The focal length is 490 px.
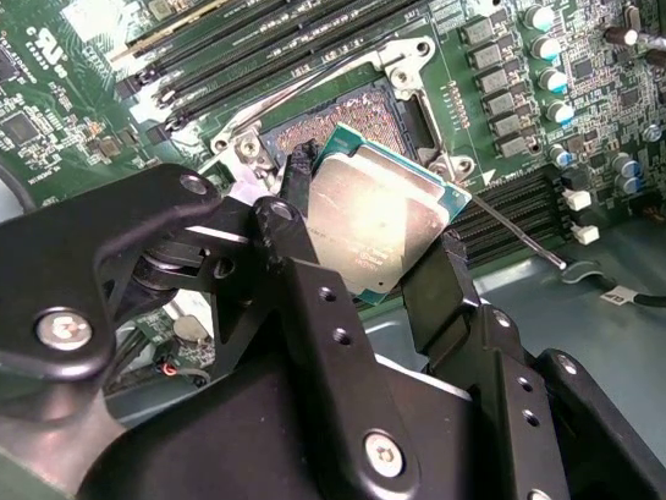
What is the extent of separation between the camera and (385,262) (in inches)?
5.83

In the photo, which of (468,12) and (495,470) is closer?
(495,470)

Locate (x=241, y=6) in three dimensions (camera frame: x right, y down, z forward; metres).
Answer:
(-0.035, -0.092, 0.181)

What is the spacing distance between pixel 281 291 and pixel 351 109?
13.1 cm

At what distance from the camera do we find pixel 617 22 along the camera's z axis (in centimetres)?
18.9

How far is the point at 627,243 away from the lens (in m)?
0.228

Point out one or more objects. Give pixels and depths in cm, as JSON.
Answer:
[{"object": "cpu", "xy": [379, 218], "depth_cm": 14.2}]

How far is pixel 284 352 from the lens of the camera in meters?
0.084

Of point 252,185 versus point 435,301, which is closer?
point 435,301

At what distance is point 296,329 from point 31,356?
3.8cm

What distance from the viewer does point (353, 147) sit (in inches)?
5.62

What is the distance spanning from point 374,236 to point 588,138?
131 mm

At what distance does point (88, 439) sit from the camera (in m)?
0.062

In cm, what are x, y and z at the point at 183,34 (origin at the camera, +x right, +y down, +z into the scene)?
(-5.8, -8.4, 18.6)

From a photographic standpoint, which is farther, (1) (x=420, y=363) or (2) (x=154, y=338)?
(2) (x=154, y=338)

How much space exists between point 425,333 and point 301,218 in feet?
0.156

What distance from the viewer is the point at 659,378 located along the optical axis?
6.87 inches

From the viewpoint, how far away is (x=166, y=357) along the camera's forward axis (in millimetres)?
259
